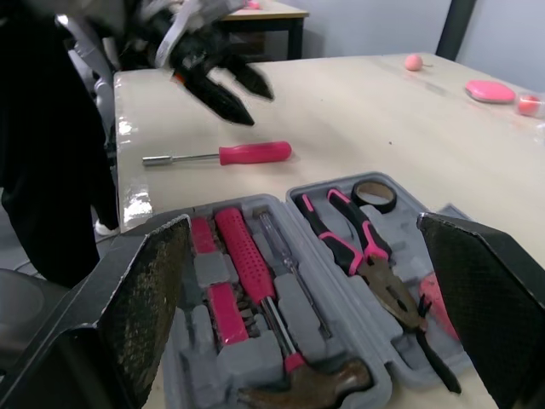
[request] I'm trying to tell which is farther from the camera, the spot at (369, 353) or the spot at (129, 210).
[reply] The spot at (129, 210)
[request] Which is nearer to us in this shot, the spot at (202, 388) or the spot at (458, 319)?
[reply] The spot at (458, 319)
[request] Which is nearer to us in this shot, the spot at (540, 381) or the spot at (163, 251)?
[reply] The spot at (540, 381)
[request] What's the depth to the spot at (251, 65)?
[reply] 387 mm
